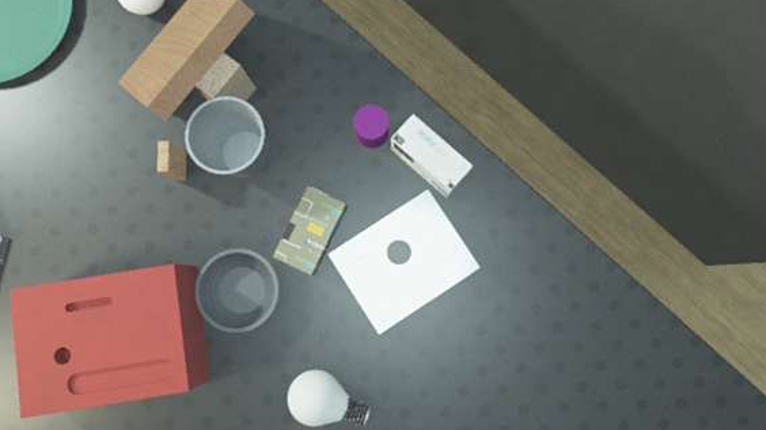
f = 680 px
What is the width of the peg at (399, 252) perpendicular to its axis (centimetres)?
2.8
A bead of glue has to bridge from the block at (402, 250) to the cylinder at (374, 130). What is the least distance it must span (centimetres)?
7.5
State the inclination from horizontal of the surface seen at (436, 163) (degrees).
1
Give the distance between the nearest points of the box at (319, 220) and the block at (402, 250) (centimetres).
0.5
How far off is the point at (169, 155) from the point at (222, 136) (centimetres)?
6.7
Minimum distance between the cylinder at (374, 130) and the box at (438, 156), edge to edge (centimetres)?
1.1
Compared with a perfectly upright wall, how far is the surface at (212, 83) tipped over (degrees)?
89
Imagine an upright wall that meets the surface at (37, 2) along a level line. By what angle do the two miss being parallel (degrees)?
90
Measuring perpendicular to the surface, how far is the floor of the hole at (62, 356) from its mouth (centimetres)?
2.2
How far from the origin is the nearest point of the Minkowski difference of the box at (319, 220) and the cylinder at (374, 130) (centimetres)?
7.2
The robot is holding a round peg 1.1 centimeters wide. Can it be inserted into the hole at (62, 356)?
Yes
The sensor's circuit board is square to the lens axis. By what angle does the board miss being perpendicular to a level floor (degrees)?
84
